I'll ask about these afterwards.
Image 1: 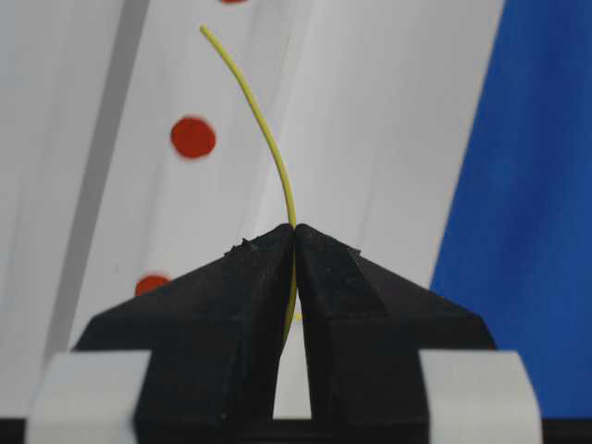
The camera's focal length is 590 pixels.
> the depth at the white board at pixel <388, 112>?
26.0 centimetres
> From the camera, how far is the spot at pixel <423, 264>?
26.6 centimetres
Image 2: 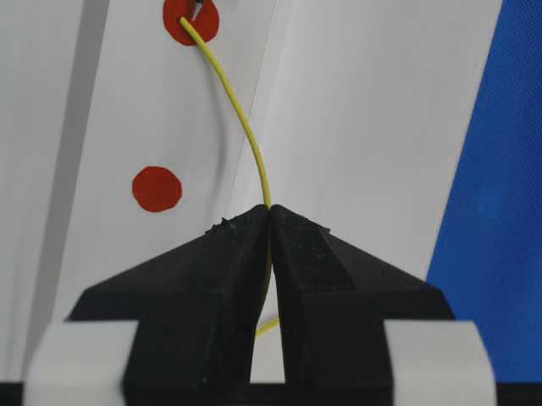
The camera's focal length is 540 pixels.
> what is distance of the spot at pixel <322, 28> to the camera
21.3 centimetres
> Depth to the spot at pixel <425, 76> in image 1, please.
26.1 centimetres
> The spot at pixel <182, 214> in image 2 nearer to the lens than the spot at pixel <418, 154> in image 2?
yes
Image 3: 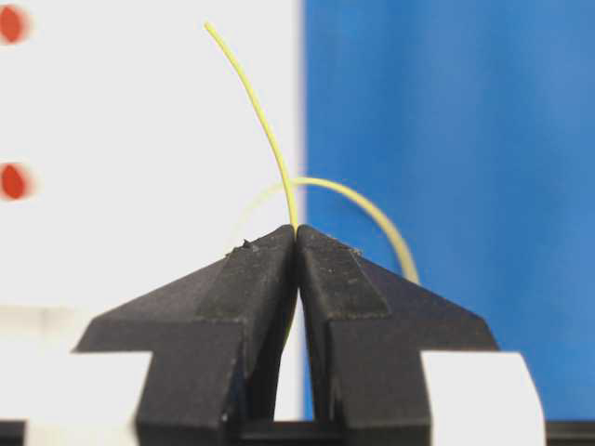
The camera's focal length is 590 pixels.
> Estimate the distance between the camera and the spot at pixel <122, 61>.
25.7 centimetres
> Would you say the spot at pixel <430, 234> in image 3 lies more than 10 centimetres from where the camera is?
yes
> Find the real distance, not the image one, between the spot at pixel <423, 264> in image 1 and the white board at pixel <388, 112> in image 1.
7.0 centimetres
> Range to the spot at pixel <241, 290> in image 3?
9.2 centimetres
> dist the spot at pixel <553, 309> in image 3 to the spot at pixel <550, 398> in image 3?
4.0 centimetres
